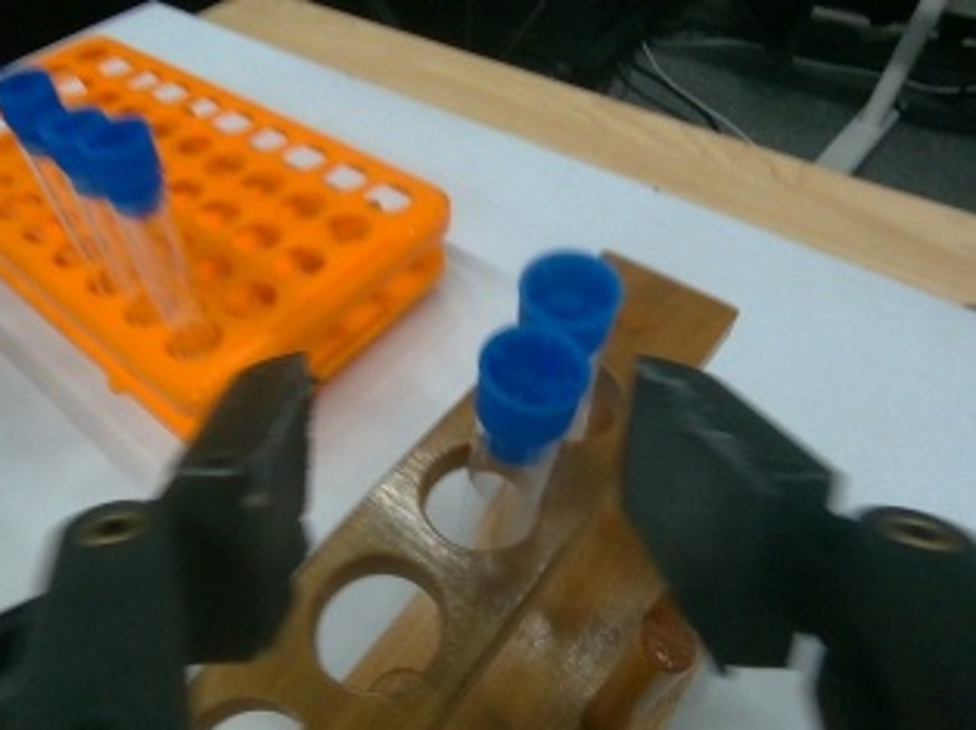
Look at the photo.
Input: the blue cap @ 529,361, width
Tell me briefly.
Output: The breadth of the blue cap @ 529,361 is about 14 millimeters.
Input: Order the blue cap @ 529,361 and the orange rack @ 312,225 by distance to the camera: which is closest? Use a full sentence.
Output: Of the blue cap @ 529,361 and the orange rack @ 312,225, the shallower in depth is the blue cap.
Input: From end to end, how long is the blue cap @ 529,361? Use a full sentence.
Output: A ruler laid along the blue cap @ 529,361 would read about 22 millimeters.
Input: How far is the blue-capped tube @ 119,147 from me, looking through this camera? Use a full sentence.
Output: The estimated depth of the blue-capped tube @ 119,147 from the camera is 150 millimeters.
